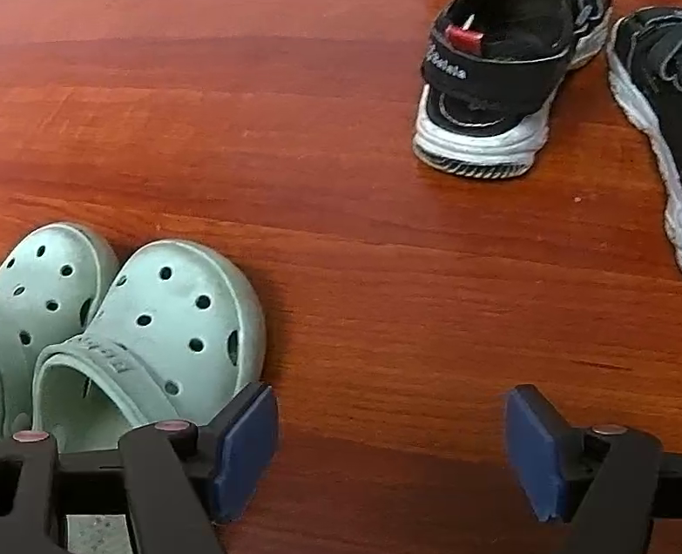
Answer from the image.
**Question:** How far from the camera would you say point [46, 245] is?
(1) 30.1 centimeters
(2) 18.9 centimeters
**Answer:** 1

**Question:** Quick one: depth of point [459, 191]?
(1) 15.8 centimeters
(2) 7.5 centimeters
(3) 69.1 centimeters
(4) 33.0 centimeters
**Answer:** 4

**Question:** What's the depth of point [137, 314] in this frame?
(1) 50.1 centimeters
(2) 14.1 centimeters
(3) 26.6 centimeters
**Answer:** 3

**Question:** Depth-wise, point [76, 243] or point [181, 169]: which comes first?
(1) point [181, 169]
(2) point [76, 243]
**Answer:** 2

**Question:** Estimate depth: point [347, 451].
(1) 14.9 centimeters
(2) 26.5 centimeters
**Answer:** 2

**Question:** Is distance camera to point [519, 80] smaller than 60 centimeters?
(1) Yes
(2) No
**Answer:** 1

